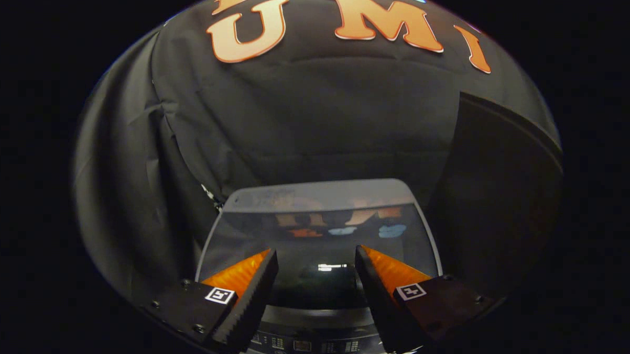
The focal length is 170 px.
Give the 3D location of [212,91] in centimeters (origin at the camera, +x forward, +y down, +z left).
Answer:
(47.3, -38.0, 39.7)

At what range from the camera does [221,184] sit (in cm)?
69.9

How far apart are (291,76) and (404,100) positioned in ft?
1.214

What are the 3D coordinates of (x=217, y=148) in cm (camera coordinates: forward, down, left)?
(62.8, -13.9, 41.9)

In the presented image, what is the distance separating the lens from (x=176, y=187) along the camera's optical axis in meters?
0.515

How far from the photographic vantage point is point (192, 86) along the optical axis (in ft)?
1.434

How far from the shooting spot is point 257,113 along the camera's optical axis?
0.530m

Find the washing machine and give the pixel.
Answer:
(316, 323)

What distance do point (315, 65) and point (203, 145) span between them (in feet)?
1.849

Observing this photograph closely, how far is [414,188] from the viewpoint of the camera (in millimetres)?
629

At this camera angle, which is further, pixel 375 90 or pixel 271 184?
pixel 271 184

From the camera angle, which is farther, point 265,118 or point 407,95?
point 265,118

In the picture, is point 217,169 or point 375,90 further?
point 217,169

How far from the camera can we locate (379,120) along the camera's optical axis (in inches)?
19.39

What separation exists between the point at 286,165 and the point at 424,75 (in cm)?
64.6

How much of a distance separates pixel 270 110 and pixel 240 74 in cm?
20.2

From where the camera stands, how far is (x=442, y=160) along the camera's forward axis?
0.529 m

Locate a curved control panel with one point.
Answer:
(311,347)

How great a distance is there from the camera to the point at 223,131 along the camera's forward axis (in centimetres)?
59.1
